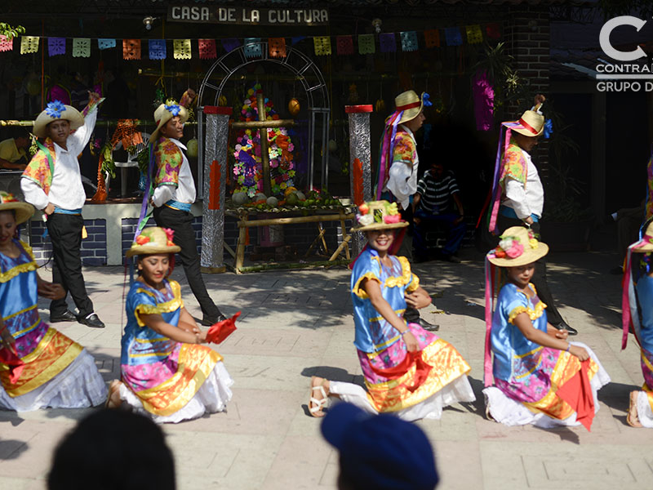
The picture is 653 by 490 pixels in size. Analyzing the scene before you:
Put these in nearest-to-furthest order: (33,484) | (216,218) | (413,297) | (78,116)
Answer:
(33,484)
(413,297)
(78,116)
(216,218)

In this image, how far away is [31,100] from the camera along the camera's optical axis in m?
13.5

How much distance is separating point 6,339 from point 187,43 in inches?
273

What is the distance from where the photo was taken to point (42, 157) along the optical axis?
741 cm

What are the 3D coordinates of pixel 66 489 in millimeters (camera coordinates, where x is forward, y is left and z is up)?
(1692, 484, -455)

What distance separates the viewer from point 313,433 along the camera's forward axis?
5.13m

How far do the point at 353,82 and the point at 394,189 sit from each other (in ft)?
20.5

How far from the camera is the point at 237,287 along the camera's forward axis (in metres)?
9.70

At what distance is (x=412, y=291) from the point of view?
541cm

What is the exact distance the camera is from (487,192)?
12.7 meters

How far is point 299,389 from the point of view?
19.6ft

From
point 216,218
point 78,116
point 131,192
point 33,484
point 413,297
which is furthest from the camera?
point 131,192

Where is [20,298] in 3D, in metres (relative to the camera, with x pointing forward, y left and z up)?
(5.43, 1.83, -0.32)

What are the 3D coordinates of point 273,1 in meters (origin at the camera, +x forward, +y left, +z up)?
(11.46, 0.68, 3.08)

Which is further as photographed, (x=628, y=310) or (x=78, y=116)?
(x=78, y=116)

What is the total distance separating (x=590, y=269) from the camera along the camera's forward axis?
10742 millimetres

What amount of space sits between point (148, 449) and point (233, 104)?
11463 mm

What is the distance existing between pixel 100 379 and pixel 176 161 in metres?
2.35

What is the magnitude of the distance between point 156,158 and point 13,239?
2108mm

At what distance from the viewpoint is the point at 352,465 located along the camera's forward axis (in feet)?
5.85

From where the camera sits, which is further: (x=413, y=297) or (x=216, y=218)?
(x=216, y=218)

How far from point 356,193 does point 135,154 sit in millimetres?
3478

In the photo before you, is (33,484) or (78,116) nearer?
(33,484)
